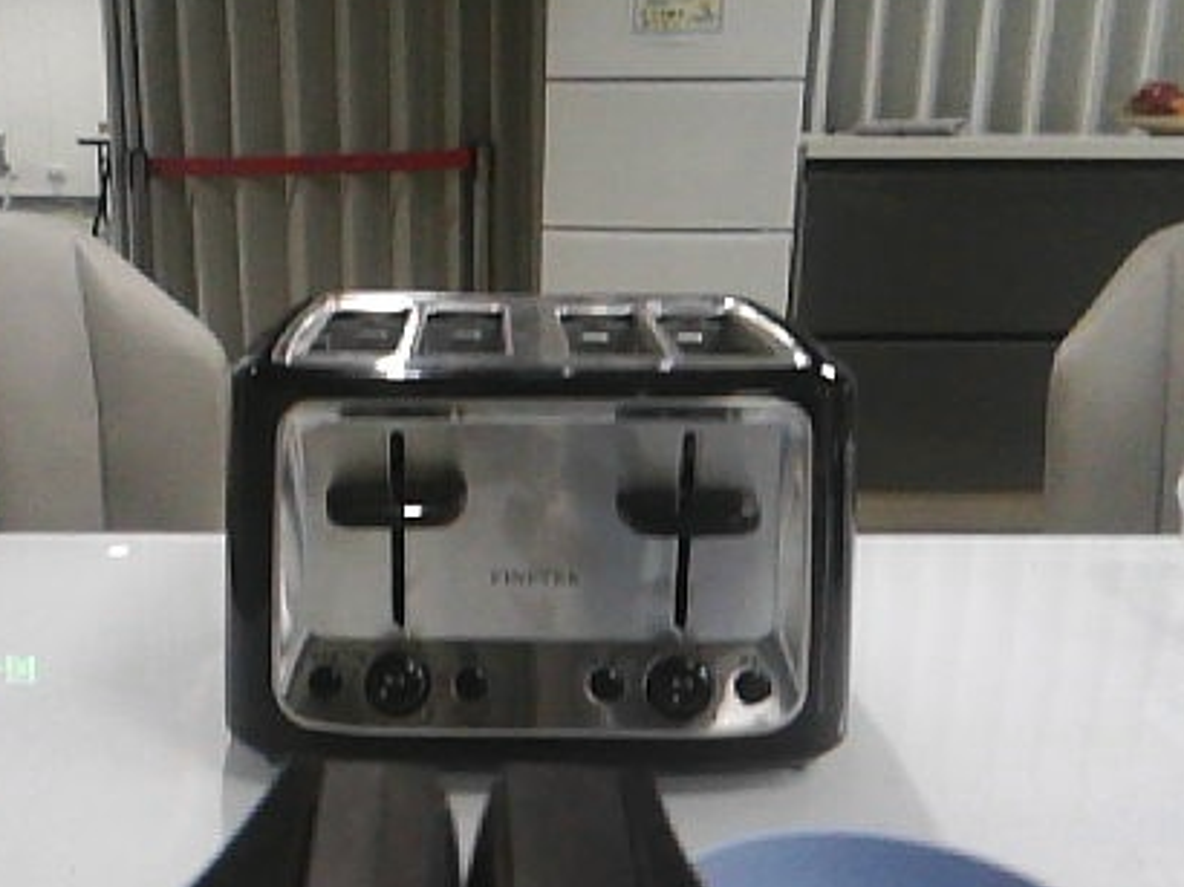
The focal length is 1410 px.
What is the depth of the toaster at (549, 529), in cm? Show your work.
Physical size ≈ 25.1 cm
Edge pixels: (229, 526), (850, 533)
Apparent size = √((850 − 229)² + (533 − 526)²) = 621 px
Distance = focal length × physical size ÷ apparent size = 1410 × 25.1 ÷ 621 = 57.0 cm
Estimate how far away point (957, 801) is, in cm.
58.9
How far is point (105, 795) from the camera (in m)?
0.590
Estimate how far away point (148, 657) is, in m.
0.737
